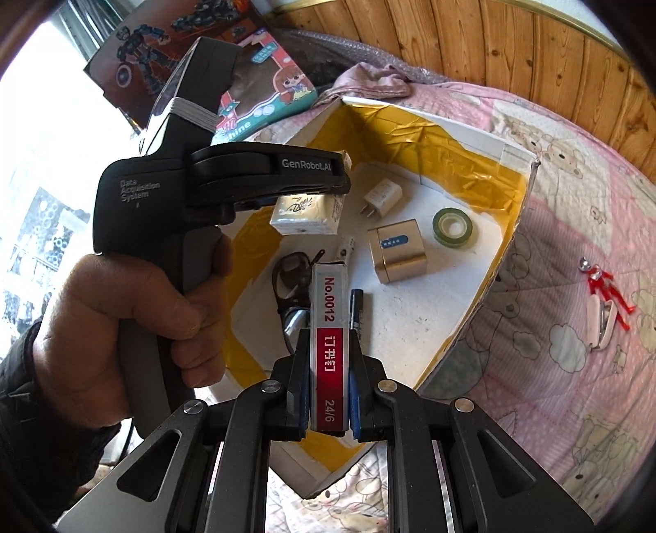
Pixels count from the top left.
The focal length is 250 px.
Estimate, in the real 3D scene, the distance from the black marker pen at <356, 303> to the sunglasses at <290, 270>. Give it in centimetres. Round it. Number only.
9
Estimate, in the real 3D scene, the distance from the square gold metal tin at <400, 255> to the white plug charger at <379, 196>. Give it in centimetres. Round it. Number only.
10
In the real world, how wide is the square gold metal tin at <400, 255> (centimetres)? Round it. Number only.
5
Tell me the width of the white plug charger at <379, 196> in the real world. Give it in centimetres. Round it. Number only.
4
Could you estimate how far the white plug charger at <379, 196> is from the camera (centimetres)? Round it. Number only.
30
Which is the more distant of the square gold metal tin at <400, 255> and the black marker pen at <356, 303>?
black marker pen
